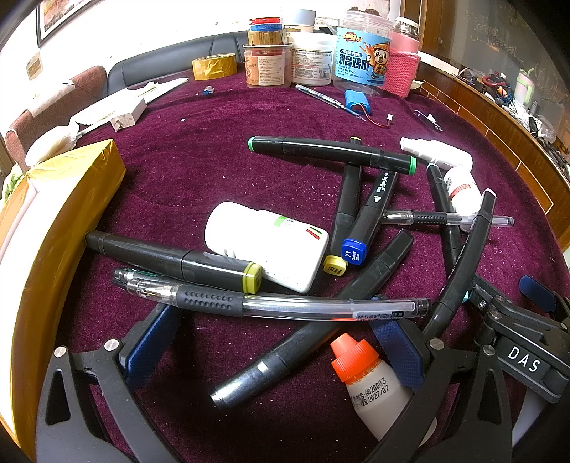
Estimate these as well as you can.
**Question:** Relative to the spot at pixel (x=225, y=334), how far back does the spot at pixel (x=416, y=132) sit? Report lengths in centimeters. Round it. Just the number.
**Answer:** 14

**Question:** Relative to the spot at pixel (x=430, y=215), how far back does the spot at pixel (x=165, y=109) sit? Report lengths in centimeters. Round it. Just the number.
**Answer:** 16

**Question:** Estimate how far from the lens the spot at pixel (x=169, y=315) is. Report lengths in centimeters. Round it. Just the number.
**Answer:** 9

**Question:** What's the camera's distance to the spot at pixel (x=263, y=355)? Report lengths in centimeters. Round it. Just the number.
**Answer:** 9

**Question:** Now find how far the spot at pixel (x=296, y=352) is from the spot at pixel (x=430, y=215). Report lengths in centimeters. Round it. Just the number.
**Answer:** 13

**Question:** How distant is the spot at pixel (x=416, y=132) from the spot at pixel (x=169, y=315)? Report lengths in centimeters. Round it. Just the number.
**Answer:** 35

**Question:** Find the depth of the spot at pixel (x=296, y=352). Report lengths in centimeters. Round it. Just the number.
**Answer:** 9

**Question:** Using depth, how far is the spot at pixel (x=263, y=355) from the spot at pixel (x=165, y=109)? Report lengths in centimeters. Round it. Just the number.
**Answer:** 37

